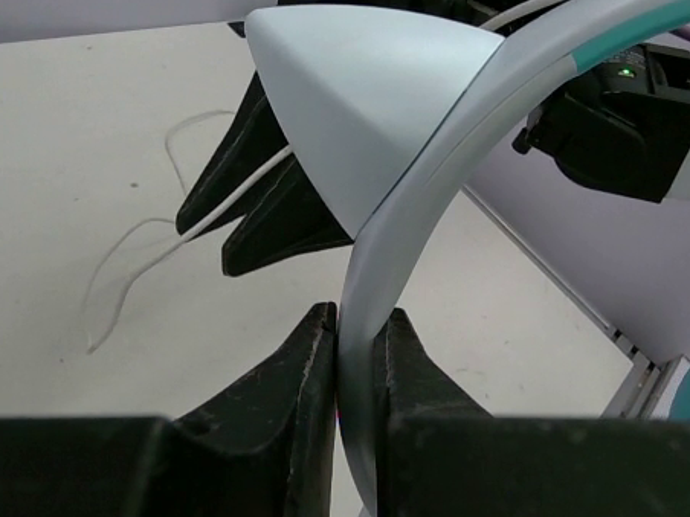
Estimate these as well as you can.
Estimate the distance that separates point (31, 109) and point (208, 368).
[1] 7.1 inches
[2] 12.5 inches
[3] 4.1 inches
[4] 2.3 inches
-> 2
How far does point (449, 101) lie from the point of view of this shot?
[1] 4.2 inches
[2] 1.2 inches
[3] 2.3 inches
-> 1
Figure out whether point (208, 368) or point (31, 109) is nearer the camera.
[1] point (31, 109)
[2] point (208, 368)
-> 2
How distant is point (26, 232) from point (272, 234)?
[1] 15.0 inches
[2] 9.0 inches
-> 1
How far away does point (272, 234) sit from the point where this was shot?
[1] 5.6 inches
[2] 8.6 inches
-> 2
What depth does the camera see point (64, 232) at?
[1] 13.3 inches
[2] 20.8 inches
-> 2
